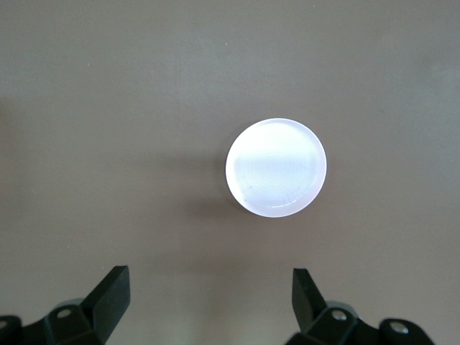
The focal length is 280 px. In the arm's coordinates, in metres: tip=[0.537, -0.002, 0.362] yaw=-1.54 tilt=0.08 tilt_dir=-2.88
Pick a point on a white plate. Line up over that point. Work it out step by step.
White plate: at (275, 168)
Where the gripper would land: (220, 168)
Offset right in the picture ≈ 0.105 m
Offset up in the picture ≈ -0.003 m
Picture right, in the arm's axes = (cos(yaw), sin(yaw)) = (cos(-1.54), sin(-1.54)) = (0.031, -1.000)
Picture up, in the arm's axes = (-sin(yaw), cos(yaw)) = (1.000, 0.031)
Move = offset right × picture right + offset up × picture up = 0.105 × (0.031, -1.000) + (-0.003) × (1.000, 0.031) = (0.000, -0.105) m
Target = tip + move = (0.537, -0.002) + (0.000, -0.105) = (0.537, -0.107) m
Distance to move = √(0.000² + (-0.105)²) = 0.105 m
Lined up before moving (within 0.02 m)? 0.105 ≥ 0.02, so no
